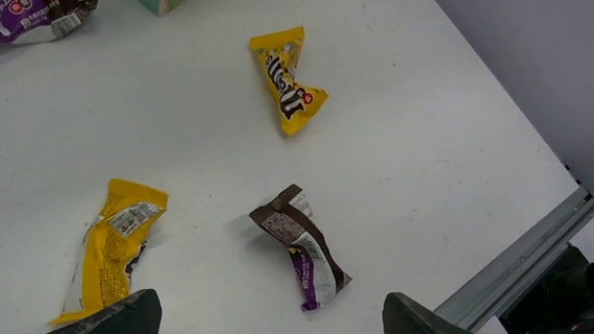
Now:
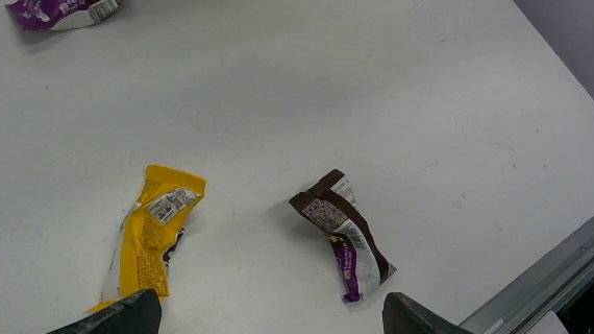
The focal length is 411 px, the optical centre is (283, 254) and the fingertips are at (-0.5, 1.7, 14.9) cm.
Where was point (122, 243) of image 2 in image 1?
[84, 256]
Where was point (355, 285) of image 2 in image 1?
[313, 294]
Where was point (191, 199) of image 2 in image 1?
[153, 213]
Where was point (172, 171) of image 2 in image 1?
[135, 185]
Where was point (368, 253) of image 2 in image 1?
[324, 263]
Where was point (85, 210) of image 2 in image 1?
[47, 223]
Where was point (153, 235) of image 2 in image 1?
[115, 247]
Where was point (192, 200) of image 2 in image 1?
[154, 214]
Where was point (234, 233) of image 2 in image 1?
[196, 245]
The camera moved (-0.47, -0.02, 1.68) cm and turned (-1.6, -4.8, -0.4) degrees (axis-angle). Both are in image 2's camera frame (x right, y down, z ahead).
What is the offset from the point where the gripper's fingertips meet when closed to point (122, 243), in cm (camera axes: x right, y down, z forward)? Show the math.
Same point in image 1: (84, 256)
Lens distortion: small
With the camera's turn undone = (84, 256) rotated by (1.6, 4.8, 0.4) degrees = (125, 243)
Shift in x = 125 - 122 = 3 px, too small to triangulate
Depth ≈ 31.8 cm
Right of the camera ≈ -12.6 cm
Down from the camera ≈ -0.8 cm
From the fingertips = (right, down, depth) - fingertips = (-12.6, -0.8, 31.8) - (-0.5, 1.7, 14.9) = (-12.1, -2.5, 16.9) cm
If I closed now, would that point be between the fingertips? no
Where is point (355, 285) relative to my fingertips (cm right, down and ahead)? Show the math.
Same point in image 1: (313, 294)
Lens distortion: small
With the camera's turn undone = (313, 294) rotated by (1.6, 4.8, 0.4) degrees = (348, 283)
Shift in x = 348 - 355 = -7 px, too small to triangulate
Depth ≈ 37.0 cm
Right of the camera = (x - centre x) · depth / focal length = (355 - 283) · 37.0 / 411 = 6.5 cm
Down from the camera = (y - centre y) · depth / focal length = (285 - 254) · 37.0 / 411 = 2.8 cm
From the fingertips = (right, down, depth) - fingertips = (6.5, 2.8, 37.0) - (-0.5, 1.7, 14.9) = (7.0, 1.1, 22.1) cm
If I closed now, would that point be between the fingertips? no
